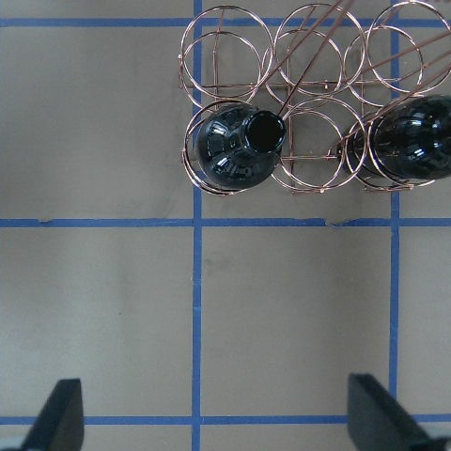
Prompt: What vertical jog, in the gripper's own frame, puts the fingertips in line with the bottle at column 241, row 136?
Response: 4.1in up

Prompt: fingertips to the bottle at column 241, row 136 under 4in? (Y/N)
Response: N

